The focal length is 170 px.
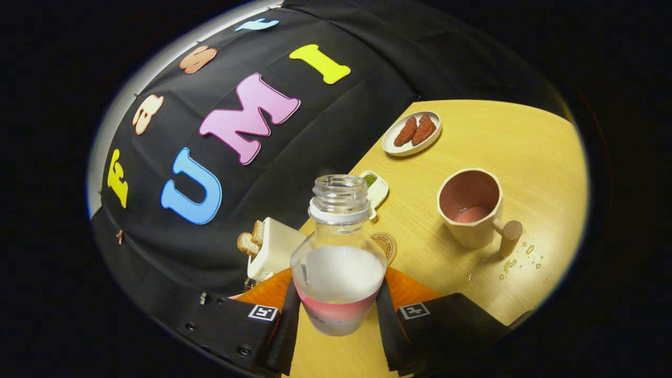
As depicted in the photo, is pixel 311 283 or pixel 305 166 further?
pixel 305 166

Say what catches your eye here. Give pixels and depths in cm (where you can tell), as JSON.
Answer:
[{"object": "white toaster", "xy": [272, 248], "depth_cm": 32.8}, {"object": "round cork coaster", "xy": [387, 245], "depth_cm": 30.9}, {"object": "small white dish", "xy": [376, 189], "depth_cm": 44.3}, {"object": "beige cup", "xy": [471, 207], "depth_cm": 22.0}, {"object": "wooden table", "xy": [499, 142]}, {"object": "oval plate", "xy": [412, 135], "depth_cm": 46.5}]

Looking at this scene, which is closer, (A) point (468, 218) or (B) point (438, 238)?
(A) point (468, 218)

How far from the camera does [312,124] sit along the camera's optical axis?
62.2 cm

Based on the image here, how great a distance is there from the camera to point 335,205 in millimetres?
80

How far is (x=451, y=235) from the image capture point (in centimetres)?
23.1

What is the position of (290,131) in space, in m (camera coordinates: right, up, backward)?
(-0.193, 0.286, -0.600)

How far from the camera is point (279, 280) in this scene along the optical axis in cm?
10.4

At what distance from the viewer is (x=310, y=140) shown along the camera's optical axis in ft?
2.096

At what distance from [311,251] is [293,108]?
2.196ft

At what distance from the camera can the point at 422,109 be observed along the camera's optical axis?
0.572 m

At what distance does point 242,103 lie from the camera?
49.6 centimetres

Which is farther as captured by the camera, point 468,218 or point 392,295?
point 468,218

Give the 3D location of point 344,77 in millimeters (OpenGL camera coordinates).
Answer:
(17, 613, -595)

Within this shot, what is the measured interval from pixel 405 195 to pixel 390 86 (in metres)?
0.723

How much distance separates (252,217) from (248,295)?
64.4 cm

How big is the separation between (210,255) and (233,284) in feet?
0.765

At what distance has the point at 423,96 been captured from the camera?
0.757m
